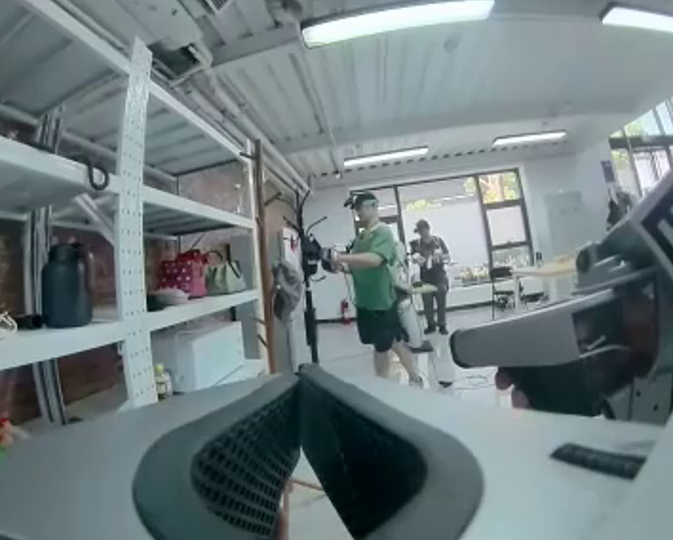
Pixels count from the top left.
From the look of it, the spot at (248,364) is 159 centimeters from the camera.
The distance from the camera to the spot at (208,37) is 154 centimeters.
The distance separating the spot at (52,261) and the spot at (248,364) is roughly 123 centimeters.
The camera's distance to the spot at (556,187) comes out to 510 centimeters.
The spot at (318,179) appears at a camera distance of 522 centimeters.
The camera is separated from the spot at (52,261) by 51 centimeters.
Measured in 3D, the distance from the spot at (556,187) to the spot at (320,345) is 553 centimeters.
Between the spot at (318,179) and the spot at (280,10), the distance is 412 centimeters.
